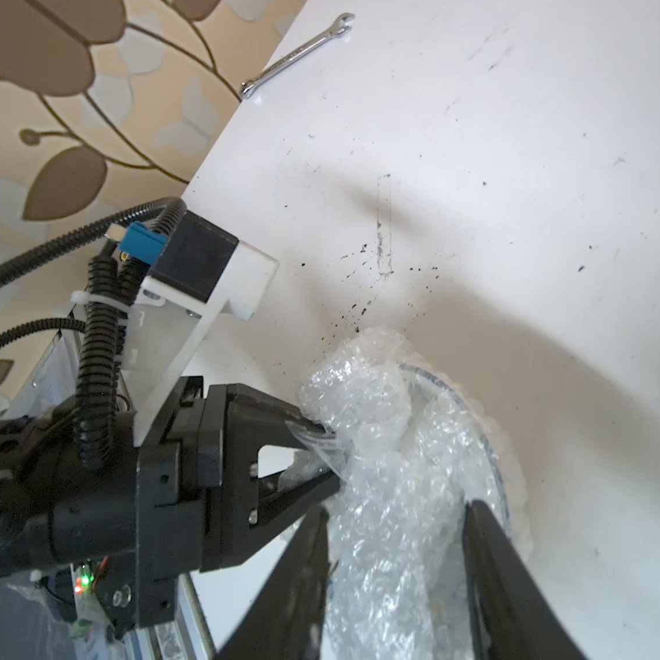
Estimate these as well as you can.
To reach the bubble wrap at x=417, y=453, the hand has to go right.
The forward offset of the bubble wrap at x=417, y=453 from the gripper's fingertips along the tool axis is six centimetres.
